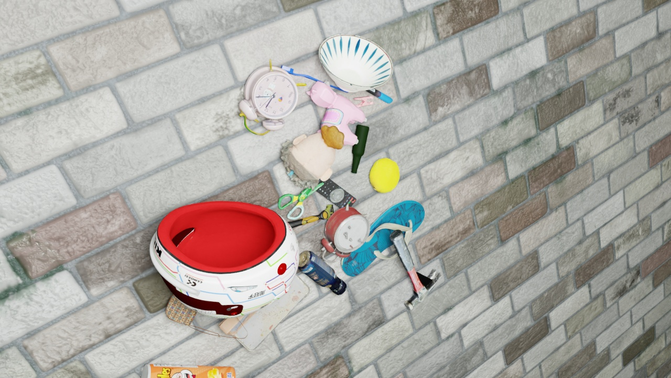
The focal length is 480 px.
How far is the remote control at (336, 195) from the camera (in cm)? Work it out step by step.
Edges: (319, 181), (352, 206)
True span across the view ≈ 10.4 cm
Apparent span = sqrt((352 - 319)^2 + (206 - 181)^2) = 41 px
Depth = focal length * true span / apparent span = 480 * 10.4 / 41 = 121.8 cm
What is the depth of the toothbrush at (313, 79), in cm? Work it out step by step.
Edges: (280, 66), (347, 92)
True span across the view ≈ 16.8 cm
Apparent span = sqrt((347 - 280)^2 + (92 - 66)^2) = 72 px
Depth = focal length * true span / apparent span = 480 * 16.8 / 72 = 112.0 cm
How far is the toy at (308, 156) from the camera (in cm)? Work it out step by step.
Edges: (281, 160), (344, 137)
True span across the view ≈ 15.5 cm
Apparent span = sqrt((344 - 281)^2 + (160 - 137)^2) = 67 px
Depth = focal length * true span / apparent span = 480 * 15.5 / 67 = 111.0 cm
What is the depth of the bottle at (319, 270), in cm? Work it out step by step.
Edges: (299, 255), (345, 291)
True span across the view ≈ 15.0 cm
Apparent span = sqrt((345 - 299)^2 + (291 - 255)^2) = 58 px
Depth = focal length * true span / apparent span = 480 * 15.0 / 58 = 124.1 cm
